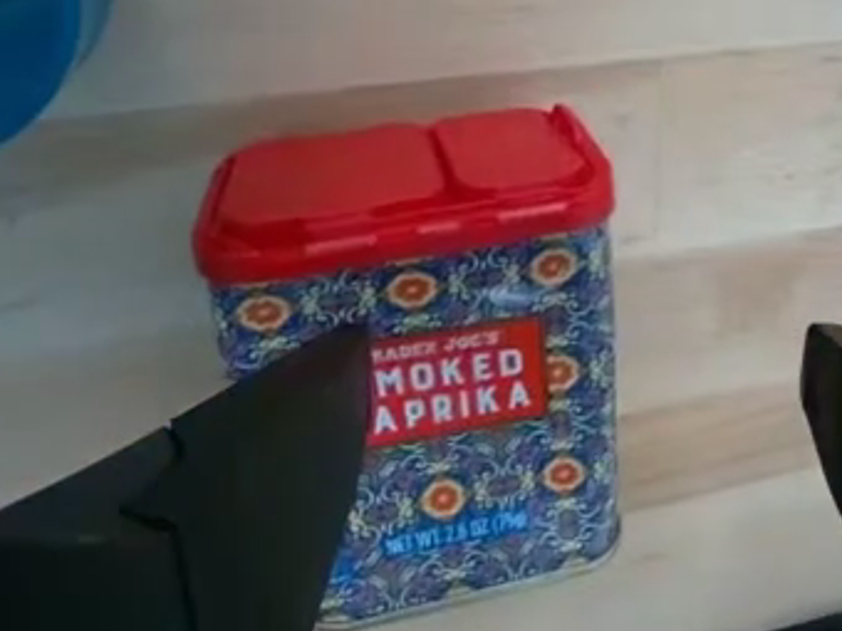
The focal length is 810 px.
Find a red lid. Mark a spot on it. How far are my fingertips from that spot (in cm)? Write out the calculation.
Where the fingertips would meet: at (596, 356), depth ≈ 11.0 cm
Red lid: at (385, 194), depth ≈ 12.2 cm
Ahead = object depth - fingertip depth = 12.2 - 11.0 = 1.2 cm
Right of the fingertips ≈ -3.1 cm
Down from the fingertips ≈ -2.2 cm
Distance = √(ahead² + right² + down²) = √(1.2² + (-3.1)² + (-2.2)²) = 4.0 cm
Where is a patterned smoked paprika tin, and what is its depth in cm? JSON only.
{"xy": [419, 231], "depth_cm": 11.8}
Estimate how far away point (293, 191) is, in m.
0.124
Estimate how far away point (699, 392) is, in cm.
20.5
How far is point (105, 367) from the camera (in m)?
0.162
